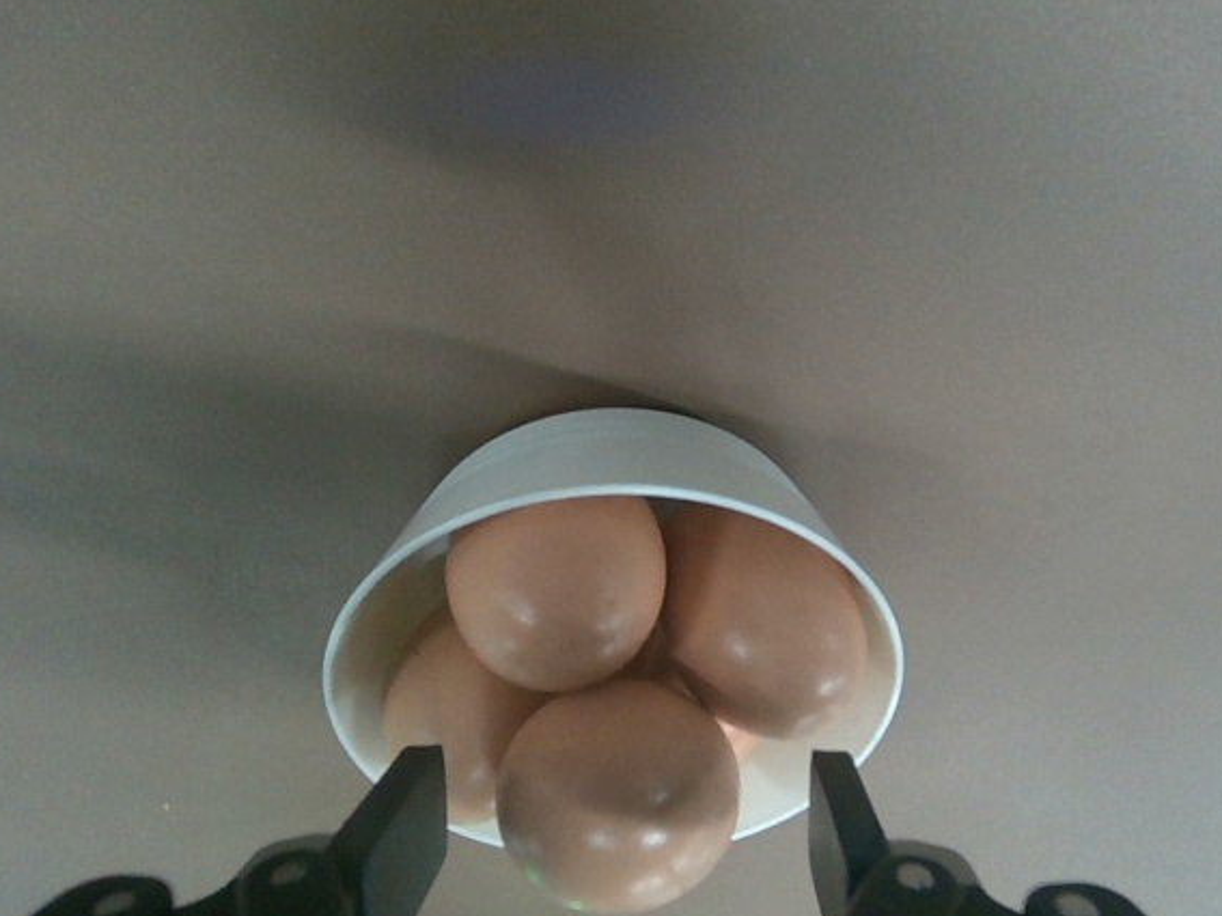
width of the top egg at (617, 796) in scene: 4 centimeters.
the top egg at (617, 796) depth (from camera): 14 centimeters.
